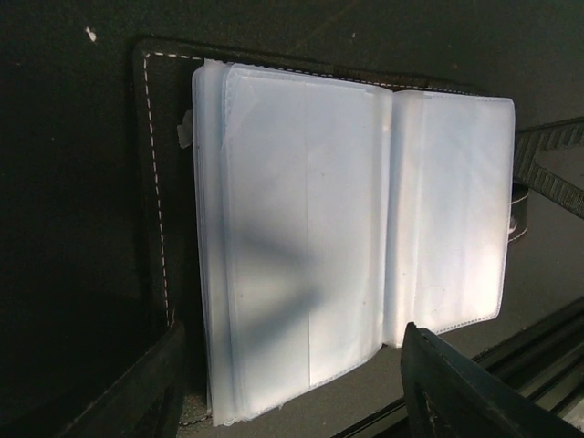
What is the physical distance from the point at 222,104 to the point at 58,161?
0.04m

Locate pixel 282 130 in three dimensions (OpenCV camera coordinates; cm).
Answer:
(-0.3, -2.3, 9.1)

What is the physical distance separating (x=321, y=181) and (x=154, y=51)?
0.174 ft

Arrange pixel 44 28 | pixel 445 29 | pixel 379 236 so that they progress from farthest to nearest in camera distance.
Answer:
pixel 445 29
pixel 379 236
pixel 44 28

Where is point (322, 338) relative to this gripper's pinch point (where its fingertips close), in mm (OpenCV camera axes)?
(9, 3, 15)

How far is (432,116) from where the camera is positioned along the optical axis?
0.12 m

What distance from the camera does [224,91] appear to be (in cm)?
8.2

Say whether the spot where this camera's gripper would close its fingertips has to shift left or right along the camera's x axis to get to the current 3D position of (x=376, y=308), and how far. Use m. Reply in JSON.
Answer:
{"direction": "right", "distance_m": 0.028}

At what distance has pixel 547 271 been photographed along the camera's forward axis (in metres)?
0.23

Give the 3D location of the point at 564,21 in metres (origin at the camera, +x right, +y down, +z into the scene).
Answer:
(0.145, -0.107, 0.190)

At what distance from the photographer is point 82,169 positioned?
81mm

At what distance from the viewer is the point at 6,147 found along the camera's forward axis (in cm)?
7.3

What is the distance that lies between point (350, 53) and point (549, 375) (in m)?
0.27

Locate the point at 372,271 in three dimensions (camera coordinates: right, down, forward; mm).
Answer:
(26, 16, 119)

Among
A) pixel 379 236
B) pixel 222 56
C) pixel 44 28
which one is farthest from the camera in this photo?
pixel 379 236

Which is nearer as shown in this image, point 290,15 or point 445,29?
point 290,15

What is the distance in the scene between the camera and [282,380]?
104 millimetres

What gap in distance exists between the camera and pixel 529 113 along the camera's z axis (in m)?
0.18

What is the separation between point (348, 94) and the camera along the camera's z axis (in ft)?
0.33

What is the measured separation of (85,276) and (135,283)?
0.038ft

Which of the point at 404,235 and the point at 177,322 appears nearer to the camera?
the point at 177,322

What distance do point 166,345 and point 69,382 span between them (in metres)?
0.03

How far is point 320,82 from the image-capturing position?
0.10 meters

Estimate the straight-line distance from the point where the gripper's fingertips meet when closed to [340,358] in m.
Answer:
0.03

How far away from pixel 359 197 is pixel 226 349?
2.28 inches

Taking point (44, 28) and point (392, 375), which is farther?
point (392, 375)

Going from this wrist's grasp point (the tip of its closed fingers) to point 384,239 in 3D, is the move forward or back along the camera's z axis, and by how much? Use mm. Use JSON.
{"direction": "forward", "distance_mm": 26}
